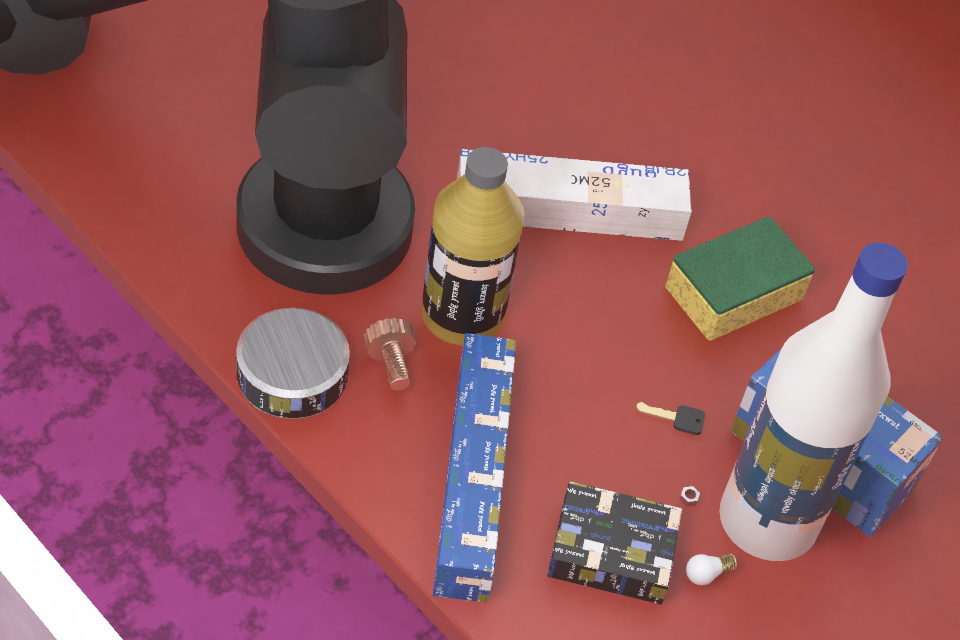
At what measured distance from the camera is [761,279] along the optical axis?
56.03 inches

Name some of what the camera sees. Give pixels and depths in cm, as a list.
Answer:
- nut (687,500): 132.7 cm
- box (475,470): 127.7 cm

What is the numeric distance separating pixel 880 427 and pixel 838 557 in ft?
0.335

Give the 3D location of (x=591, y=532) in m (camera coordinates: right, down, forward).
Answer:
(0.080, 0.152, 1.276)

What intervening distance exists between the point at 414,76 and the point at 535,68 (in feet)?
0.364

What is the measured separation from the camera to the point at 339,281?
140.2 centimetres

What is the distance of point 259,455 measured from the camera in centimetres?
216.6

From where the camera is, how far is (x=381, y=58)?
128.4 cm

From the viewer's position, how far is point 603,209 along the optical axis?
4.805ft

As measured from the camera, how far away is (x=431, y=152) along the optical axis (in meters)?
1.525

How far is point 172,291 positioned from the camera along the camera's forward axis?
140.4 centimetres

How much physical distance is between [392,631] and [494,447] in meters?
0.801

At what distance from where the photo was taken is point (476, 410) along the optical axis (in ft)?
4.296

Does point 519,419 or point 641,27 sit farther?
point 641,27

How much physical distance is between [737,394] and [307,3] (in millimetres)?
469

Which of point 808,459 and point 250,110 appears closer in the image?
point 808,459

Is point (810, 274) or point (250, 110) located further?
point (250, 110)

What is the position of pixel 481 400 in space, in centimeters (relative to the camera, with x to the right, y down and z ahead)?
(0.1, 6.0, 131.5)
